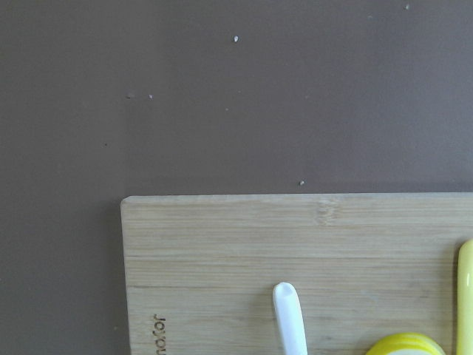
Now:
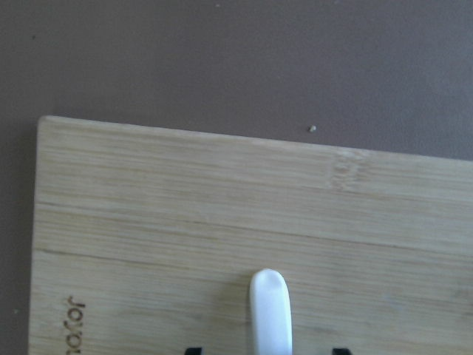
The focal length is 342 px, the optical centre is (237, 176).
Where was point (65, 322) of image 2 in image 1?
[153, 331]
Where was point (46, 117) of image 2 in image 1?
[125, 200]
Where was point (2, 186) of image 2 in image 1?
[96, 245]
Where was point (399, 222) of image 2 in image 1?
[366, 242]
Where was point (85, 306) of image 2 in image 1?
[165, 319]
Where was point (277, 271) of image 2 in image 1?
[289, 283]
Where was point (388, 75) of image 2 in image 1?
[348, 141]
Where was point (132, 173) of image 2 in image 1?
[186, 230]
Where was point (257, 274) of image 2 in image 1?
[276, 286]
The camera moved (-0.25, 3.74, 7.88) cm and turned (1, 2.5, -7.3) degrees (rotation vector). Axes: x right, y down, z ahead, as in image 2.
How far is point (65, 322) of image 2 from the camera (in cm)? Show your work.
In image 1: (153, 331)
Lens distortion: small
Corrected for the turn = (153, 331) rotated by (-1, -2.5, 7.3) degrees = (116, 327)
Disparity in x = 116 - 65 = 51 px
Pixels from centre = 116 - 237 = -121 px
Depth = (focal length × move right - pixels from centre × move ahead) / disparity = (342 × (-0.25) - (-121) × 7.88) / 51 = (-85.5 - (-953.48)) / 51 = 867.98 / 51 = 17.0 cm
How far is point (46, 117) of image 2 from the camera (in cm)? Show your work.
In image 1: (125, 200)
Lens distortion: small
Corrected for the turn = (125, 200) rotated by (-1, -2.5, 7.3) degrees = (106, 191)
Disparity in y = 191 - 117 = 74 px
Pixels from centre = 191 - 176 = 15 px
Depth = (focal length × move down - pixels from centre × move ahead) / disparity = (342 × 3.74 - 15 × 7.88) / 74 = (1279.08 - 118.2) / 74 = 1160.88 / 74 = 15.7 cm
